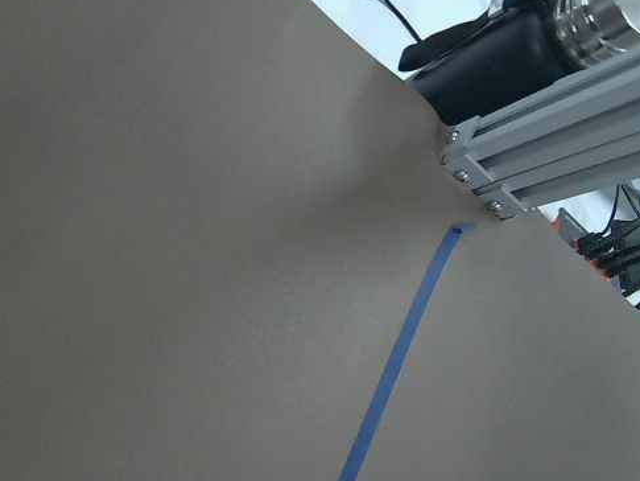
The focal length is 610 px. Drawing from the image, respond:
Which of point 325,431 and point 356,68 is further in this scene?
point 356,68

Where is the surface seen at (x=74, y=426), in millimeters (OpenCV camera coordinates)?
(-104, 78, 258)

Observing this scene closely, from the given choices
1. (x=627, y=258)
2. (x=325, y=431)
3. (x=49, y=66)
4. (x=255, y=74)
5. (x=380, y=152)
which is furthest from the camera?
(x=627, y=258)

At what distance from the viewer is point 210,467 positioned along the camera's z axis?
284 millimetres

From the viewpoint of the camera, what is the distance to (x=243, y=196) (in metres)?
0.322

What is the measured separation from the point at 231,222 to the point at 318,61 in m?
0.117

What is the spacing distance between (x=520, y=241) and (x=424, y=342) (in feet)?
0.372

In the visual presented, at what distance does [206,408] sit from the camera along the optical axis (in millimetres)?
288

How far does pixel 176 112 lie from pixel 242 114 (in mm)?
37

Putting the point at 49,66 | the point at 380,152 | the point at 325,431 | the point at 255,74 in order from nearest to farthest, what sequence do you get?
the point at 49,66, the point at 325,431, the point at 255,74, the point at 380,152

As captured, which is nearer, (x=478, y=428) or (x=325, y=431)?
(x=325, y=431)

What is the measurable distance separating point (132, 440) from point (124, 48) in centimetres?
18.7

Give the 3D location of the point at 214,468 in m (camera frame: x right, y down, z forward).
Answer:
(-0.049, 0.106, 0.284)

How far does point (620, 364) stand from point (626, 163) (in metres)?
0.196

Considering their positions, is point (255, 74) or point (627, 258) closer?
point (255, 74)

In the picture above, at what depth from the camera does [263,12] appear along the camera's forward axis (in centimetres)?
35.0

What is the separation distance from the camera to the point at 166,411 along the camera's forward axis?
279mm

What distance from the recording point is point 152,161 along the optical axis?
0.299 m

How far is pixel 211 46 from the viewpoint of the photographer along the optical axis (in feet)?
1.079

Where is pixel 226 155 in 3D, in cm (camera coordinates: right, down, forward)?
(-4.9, -4.4, 32.1)

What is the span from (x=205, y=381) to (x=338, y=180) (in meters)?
0.137

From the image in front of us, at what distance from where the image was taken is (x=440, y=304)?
1.239 feet

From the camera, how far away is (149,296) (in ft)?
0.936
